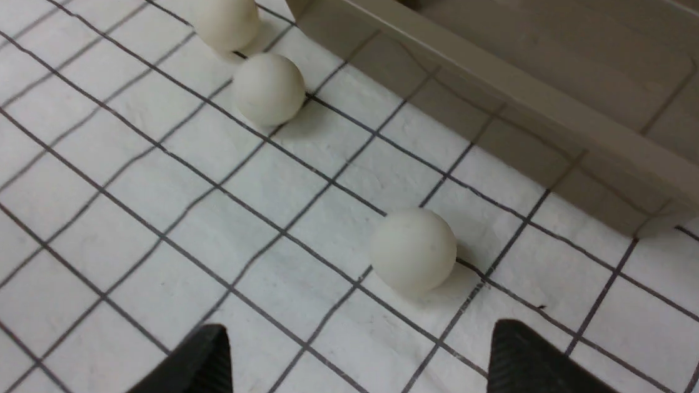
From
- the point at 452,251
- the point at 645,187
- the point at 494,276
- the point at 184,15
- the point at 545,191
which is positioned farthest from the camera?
the point at 184,15

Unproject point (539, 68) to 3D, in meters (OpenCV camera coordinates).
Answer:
(0.116, -0.078, 0.351)

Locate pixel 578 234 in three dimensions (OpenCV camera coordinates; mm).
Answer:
(116, 19, 288)

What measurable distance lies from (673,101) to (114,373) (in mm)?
334

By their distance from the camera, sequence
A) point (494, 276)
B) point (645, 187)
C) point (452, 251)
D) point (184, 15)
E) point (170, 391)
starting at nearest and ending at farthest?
1. point (170, 391)
2. point (645, 187)
3. point (452, 251)
4. point (494, 276)
5. point (184, 15)

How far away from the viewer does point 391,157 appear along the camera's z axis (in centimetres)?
31.8

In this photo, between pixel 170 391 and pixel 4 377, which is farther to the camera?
pixel 4 377

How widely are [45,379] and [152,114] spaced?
0.159 meters

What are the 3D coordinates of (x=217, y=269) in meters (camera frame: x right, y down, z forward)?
(-0.066, 0.037, 0.284)

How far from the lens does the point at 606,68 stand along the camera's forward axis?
1.144ft

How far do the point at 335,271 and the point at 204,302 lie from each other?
0.066 metres

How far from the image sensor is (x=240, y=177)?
31.5 centimetres

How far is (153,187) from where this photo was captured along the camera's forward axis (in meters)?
0.312

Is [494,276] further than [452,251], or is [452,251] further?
[494,276]

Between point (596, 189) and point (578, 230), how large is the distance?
0.111ft

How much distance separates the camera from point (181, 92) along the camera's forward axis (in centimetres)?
35.0

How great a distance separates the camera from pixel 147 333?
0.268 meters

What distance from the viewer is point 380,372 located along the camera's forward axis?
253 millimetres

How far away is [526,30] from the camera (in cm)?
36.8

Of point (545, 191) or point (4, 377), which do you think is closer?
point (4, 377)

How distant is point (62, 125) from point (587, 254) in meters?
0.302

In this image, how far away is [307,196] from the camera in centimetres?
30.7

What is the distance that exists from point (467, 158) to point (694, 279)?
4.90 inches
